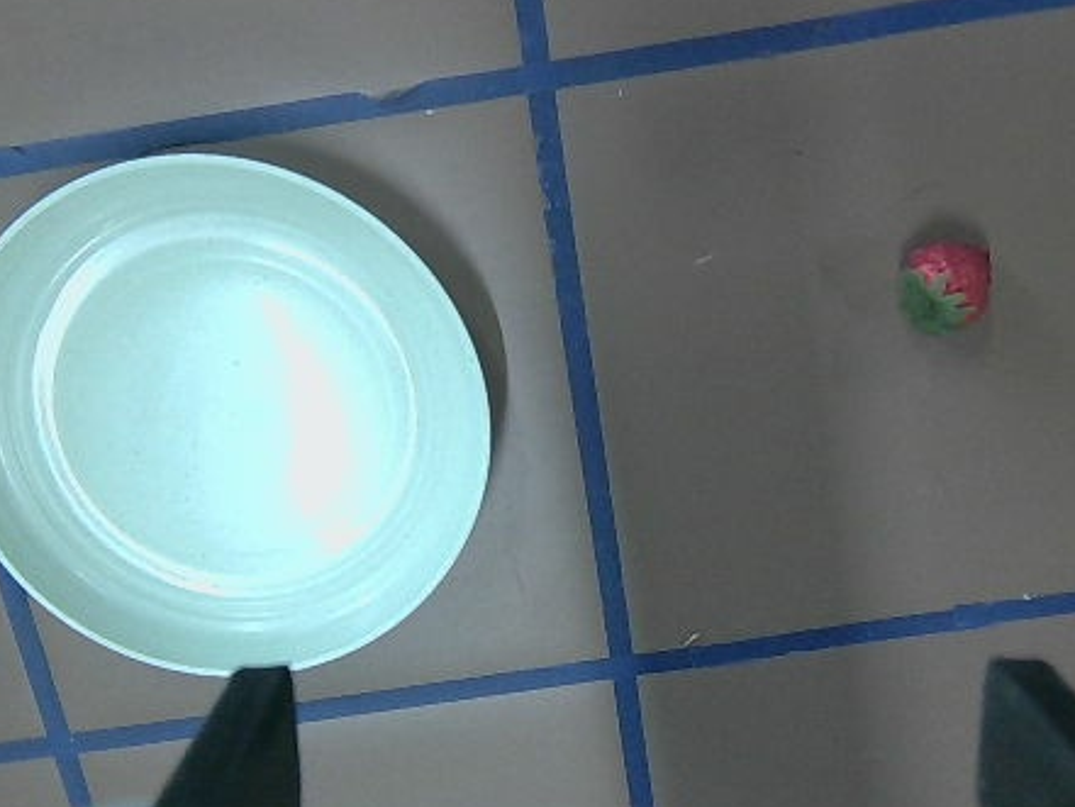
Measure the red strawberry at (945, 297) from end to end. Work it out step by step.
Physical size: about 3.2 cm
Opposite edges: (945, 242), (945, 332)
Apparent size = 332 - 242 = 90 px
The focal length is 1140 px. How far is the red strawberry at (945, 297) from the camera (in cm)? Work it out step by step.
Distance = focal length * physical size / apparent size = 1140 * 3.2 / 90 = 40.5 cm
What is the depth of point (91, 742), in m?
0.481
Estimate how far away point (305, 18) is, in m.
0.397
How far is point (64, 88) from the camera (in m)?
0.403
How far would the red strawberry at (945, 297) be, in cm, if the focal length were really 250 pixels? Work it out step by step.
Distance = focal length * physical size / apparent size = 250 * 3.2 / 90 = 8.9 cm
